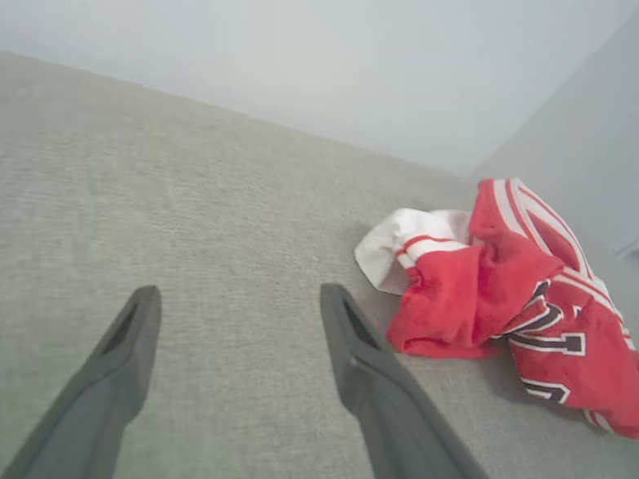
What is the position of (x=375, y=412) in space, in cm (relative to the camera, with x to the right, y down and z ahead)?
(1.0, 3.2, 7.7)

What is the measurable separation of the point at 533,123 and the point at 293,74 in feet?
1.585

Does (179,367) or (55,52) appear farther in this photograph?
(55,52)

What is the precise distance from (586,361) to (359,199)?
18.3 cm

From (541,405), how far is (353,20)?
0.445m

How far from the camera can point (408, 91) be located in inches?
24.42

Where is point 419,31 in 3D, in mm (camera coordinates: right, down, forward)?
(128, -273, 548)

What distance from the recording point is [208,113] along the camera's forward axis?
33.6 cm

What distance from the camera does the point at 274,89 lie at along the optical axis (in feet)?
1.750

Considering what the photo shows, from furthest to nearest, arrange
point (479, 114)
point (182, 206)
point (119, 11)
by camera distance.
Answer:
point (479, 114) > point (119, 11) > point (182, 206)

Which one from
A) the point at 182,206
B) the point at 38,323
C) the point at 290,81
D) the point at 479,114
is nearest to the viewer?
the point at 38,323

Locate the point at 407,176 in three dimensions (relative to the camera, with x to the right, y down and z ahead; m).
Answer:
(0.089, -0.066, 0.442)

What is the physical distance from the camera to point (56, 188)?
19.6 cm

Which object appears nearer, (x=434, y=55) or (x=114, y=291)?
(x=114, y=291)

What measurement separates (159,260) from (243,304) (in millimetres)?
50

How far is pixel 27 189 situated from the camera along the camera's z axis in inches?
7.37

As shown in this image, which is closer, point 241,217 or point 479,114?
point 241,217

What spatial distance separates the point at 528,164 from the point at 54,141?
0.802 m

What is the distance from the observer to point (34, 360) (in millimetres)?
141

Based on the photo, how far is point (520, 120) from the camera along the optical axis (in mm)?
769

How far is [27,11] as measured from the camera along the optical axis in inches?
13.76

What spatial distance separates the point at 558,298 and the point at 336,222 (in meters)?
0.142

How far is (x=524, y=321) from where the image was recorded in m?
0.253
